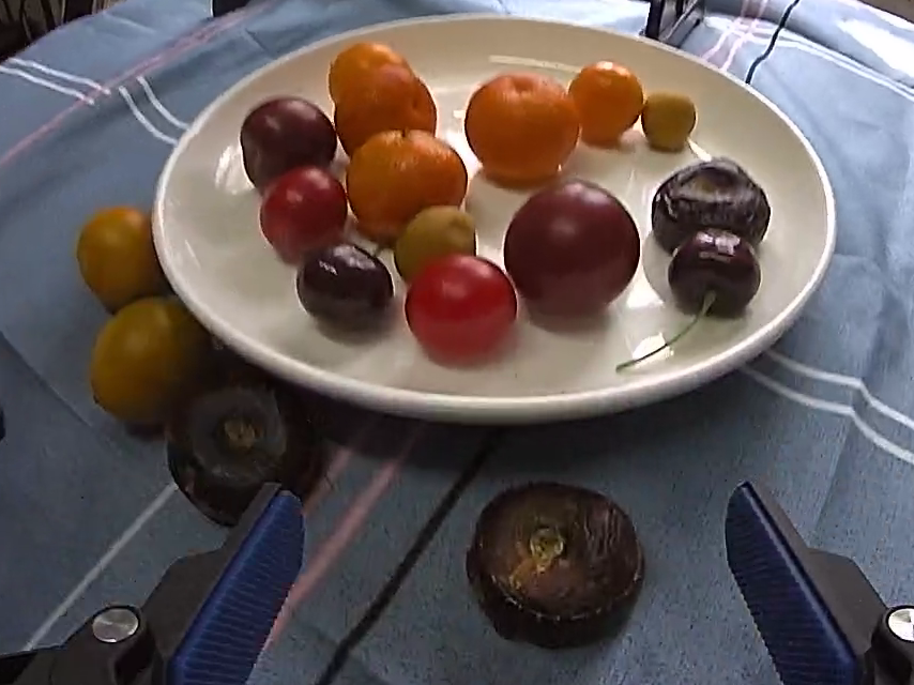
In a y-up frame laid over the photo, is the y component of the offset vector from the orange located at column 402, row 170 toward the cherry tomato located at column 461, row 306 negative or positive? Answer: negative
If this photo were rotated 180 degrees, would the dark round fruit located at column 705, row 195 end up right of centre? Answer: no
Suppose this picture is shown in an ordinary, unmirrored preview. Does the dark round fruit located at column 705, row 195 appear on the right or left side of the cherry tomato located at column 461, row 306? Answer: right
